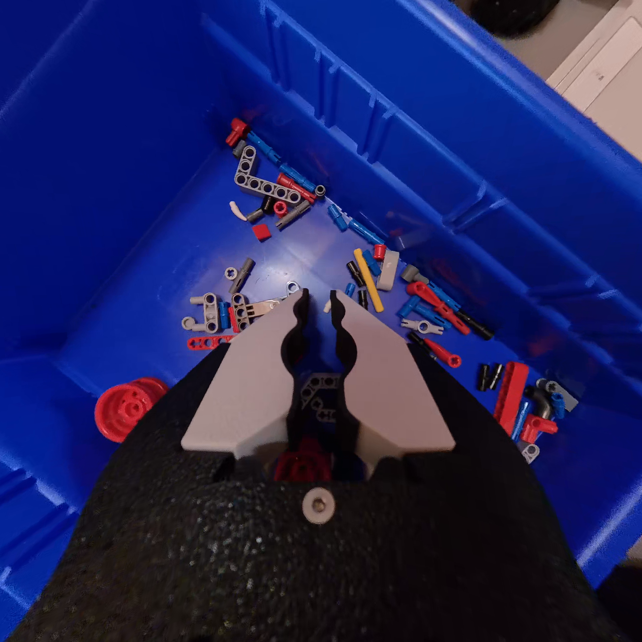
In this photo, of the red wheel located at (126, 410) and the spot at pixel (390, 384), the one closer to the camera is the spot at pixel (390, 384).
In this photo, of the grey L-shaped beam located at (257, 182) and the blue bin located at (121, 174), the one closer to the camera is the blue bin.
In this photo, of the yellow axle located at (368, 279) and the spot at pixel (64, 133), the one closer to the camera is the spot at pixel (64, 133).
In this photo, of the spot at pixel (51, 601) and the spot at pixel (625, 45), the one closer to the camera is the spot at pixel (51, 601).
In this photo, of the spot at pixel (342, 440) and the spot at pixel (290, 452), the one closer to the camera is the spot at pixel (342, 440).
